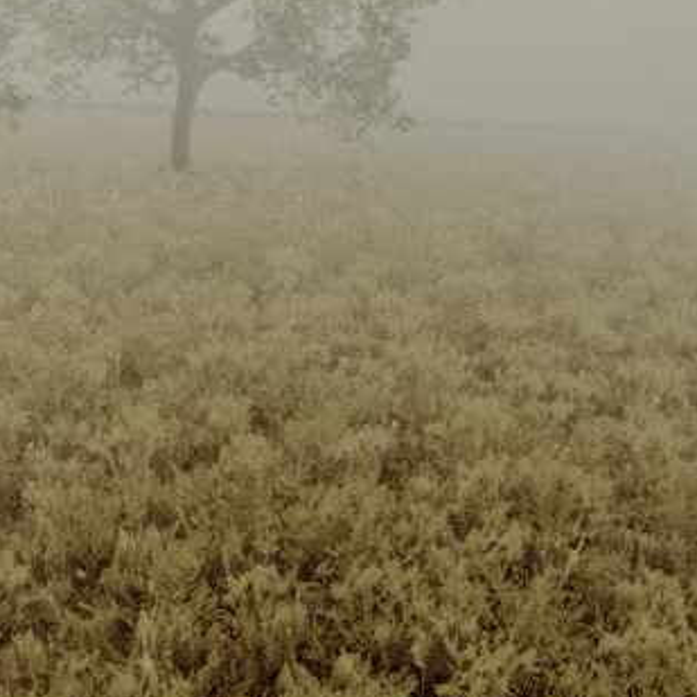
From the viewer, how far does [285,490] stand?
452cm

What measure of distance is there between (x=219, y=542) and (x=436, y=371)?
3.45m

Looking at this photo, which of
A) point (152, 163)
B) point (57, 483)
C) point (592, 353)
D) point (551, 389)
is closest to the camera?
point (57, 483)

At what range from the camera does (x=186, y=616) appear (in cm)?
355

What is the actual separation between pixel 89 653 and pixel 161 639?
535mm

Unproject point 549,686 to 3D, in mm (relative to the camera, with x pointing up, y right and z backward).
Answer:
(-1666, 987, -3481)

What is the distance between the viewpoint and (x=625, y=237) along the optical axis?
47.5 ft

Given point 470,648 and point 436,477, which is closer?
point 470,648

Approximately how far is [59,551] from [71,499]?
30 cm

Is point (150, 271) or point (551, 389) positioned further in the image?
point (150, 271)

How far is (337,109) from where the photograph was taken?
18.0m

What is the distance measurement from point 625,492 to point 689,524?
24.8 inches

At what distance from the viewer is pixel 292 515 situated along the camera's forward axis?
4532 millimetres

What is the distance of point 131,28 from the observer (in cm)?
1716

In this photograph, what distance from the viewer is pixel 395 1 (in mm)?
13296

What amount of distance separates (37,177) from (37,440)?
1030 centimetres

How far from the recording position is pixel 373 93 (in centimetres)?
1792

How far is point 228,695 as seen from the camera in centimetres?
363

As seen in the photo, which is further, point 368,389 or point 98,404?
point 368,389

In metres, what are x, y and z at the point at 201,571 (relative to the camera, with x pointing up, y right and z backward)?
(-1.36, -0.89, -4.35)

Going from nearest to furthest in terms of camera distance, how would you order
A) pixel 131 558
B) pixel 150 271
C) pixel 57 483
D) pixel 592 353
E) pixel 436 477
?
pixel 131 558 < pixel 57 483 < pixel 436 477 < pixel 592 353 < pixel 150 271

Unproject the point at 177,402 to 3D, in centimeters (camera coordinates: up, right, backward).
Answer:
(-46, -143, -603)
